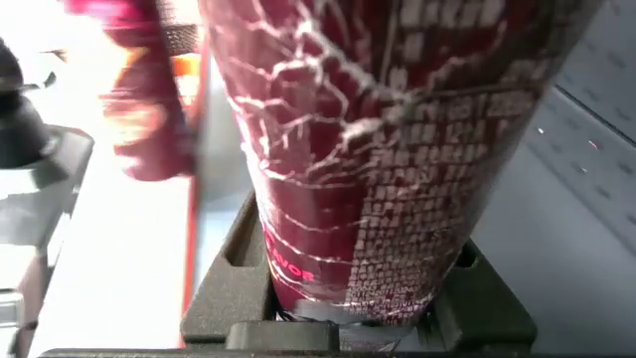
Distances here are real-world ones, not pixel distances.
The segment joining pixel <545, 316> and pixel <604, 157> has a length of 0.115 meters.
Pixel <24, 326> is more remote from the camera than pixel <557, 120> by 0.080 meters.
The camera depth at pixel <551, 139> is 0.260 meters.
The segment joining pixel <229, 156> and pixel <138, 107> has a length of 0.129 meters.
